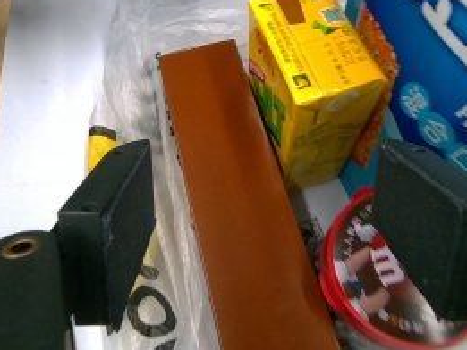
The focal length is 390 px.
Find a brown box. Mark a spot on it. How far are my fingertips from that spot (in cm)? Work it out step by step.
Where the fingertips would meet: at (260, 160), depth ≈ 11.2 cm
Brown box: at (265, 297), depth ≈ 16.8 cm
Forward = object depth - fingertip depth = 16.8 - 11.2 = 5.6 cm
Right of the fingertips ≈ 0.7 cm
Down from the fingertips ≈ 6.3 cm
Total distance = √(forward² + right² + down²) = √(5.6² + 0.7² + 6.3²) = 8.5 cm
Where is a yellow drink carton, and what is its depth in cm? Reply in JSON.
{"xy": [315, 77], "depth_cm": 15.9}
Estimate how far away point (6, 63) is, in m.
0.309
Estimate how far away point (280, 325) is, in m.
0.163
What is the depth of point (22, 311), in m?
0.051
